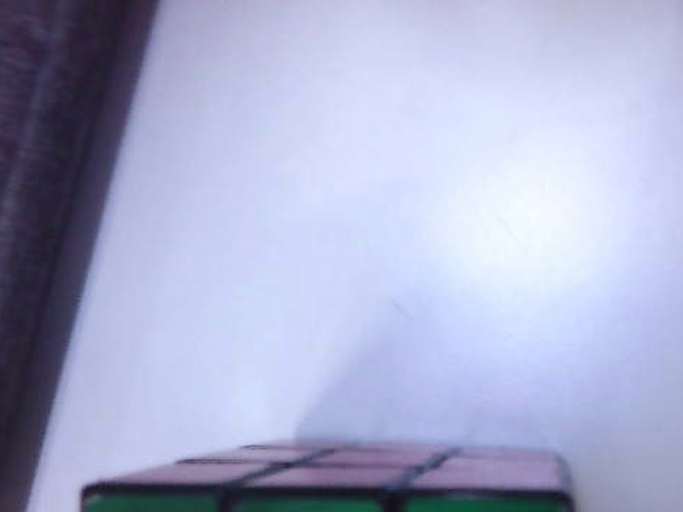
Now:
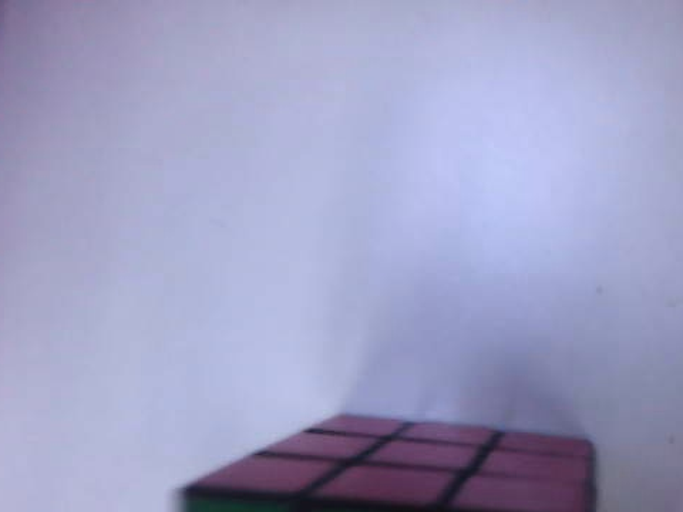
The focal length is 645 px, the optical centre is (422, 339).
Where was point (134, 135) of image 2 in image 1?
[295, 208]
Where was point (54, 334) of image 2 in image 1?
[183, 430]
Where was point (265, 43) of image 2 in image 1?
[455, 111]
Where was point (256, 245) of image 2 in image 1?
[436, 332]
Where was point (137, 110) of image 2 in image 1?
[301, 181]
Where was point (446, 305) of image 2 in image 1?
[678, 410]
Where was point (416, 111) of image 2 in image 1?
[637, 185]
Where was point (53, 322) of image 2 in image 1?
[182, 415]
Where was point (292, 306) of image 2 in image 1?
[478, 405]
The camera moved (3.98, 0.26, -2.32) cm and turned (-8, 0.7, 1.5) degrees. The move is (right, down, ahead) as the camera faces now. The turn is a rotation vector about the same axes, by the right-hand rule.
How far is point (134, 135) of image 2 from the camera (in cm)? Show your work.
Same point in image 1: (295, 208)
Lens distortion: small
With the camera's turn undone = (295, 208) rotated by (8, -0.7, -1.5) degrees = (277, 114)
Disparity in x = 277 - 134 = 143 px
Pixels from centre = 277 - 422 = -145 px
Depth = (focal length × move right - pixels from centre × move ahead) / disparity = (645 × 3.98 - (-145) × (-2.32)) / 143 = (2567.1 - 336.4) / 143 = 2230.7 / 143 = 15.6 cm
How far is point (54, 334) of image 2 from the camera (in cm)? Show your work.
Same point in image 1: (183, 430)
Lens distortion: small
With the camera's turn undone = (183, 430) rotated by (8, -0.7, -1.5) degrees = (178, 346)
Disparity in x = 178 - 54 = 124 px
Pixels from centre = 178 - 422 = -244 px
Depth = (focal length × move right - pixels from centre × move ahead) / disparity = (645 × 3.98 - (-244) × (-2.32)) / 124 = (2567.1 - 566.08) / 124 = 2001.02 / 124 = 16.1 cm
